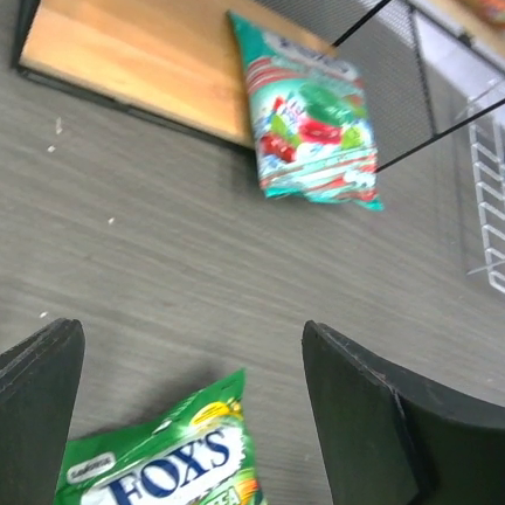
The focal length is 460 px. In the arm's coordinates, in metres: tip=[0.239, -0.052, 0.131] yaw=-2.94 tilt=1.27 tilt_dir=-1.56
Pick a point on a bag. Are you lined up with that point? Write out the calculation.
Bag: at (316, 152)
Going straight down, the gripper lands at: (74, 372)
Offset right in the picture ≈ 0.158 m
Offset up in the picture ≈ 0.171 m
Picture right, in the arm's axes = (cos(yaw), sin(yaw)) = (cos(-2.94), sin(-2.94)) = (-0.980, -0.200)
Picture up, in the arm's axes = (-sin(yaw), cos(yaw)) = (0.200, -0.980)
Move = offset right × picture right + offset up × picture up = 0.158 × (-0.980, -0.200) + 0.171 × (0.200, -0.980) = (-0.121, -0.199) m
New position = tip + move = (0.239, -0.052) + (-0.121, -0.199) = (0.118, -0.251) m
Length of the move = √((-0.121)² + (-0.199)²) = 0.233 m
Lined up (within 0.02 m)? 0.233 ≥ 0.02, so no
